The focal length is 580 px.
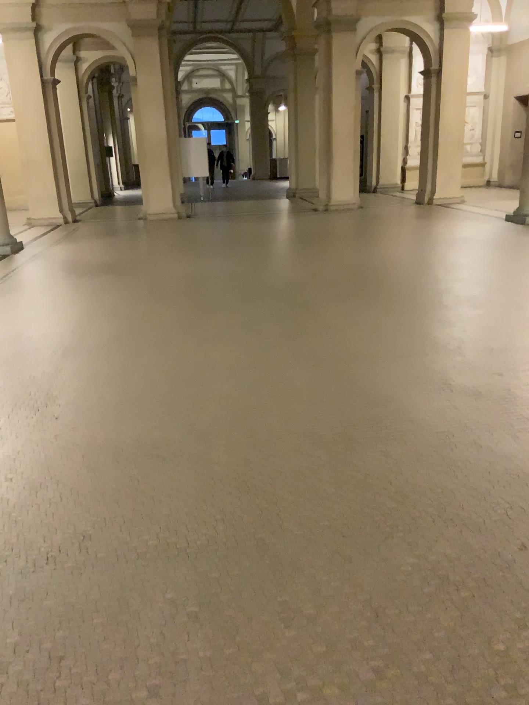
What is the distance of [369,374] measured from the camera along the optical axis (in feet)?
13.1

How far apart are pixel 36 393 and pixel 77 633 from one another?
2253 millimetres

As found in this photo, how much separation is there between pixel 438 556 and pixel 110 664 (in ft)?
4.02

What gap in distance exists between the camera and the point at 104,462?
2.99m

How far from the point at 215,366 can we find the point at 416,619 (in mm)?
2583

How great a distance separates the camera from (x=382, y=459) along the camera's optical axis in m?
2.91

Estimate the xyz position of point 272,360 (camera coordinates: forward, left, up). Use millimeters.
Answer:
(4316, -70, -118)

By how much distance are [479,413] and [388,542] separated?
1350 millimetres

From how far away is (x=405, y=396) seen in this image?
11.9 ft

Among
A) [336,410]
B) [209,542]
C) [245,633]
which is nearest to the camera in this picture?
[245,633]

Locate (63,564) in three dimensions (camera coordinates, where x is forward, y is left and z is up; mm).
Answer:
(2254, 771, -848)

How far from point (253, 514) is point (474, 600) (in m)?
0.93

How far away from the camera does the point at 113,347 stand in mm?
4734

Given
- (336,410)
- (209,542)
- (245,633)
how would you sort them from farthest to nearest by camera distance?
(336,410), (209,542), (245,633)

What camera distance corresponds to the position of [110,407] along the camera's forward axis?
364 centimetres

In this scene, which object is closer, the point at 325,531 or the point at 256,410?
the point at 325,531

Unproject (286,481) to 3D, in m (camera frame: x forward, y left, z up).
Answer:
(2.76, -0.11, -0.65)

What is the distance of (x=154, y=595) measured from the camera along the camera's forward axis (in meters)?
2.09

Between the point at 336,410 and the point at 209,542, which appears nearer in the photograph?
the point at 209,542

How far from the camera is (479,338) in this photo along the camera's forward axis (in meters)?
4.57

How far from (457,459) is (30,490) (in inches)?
81.3

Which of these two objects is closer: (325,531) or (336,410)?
(325,531)

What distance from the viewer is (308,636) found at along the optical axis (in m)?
1.88
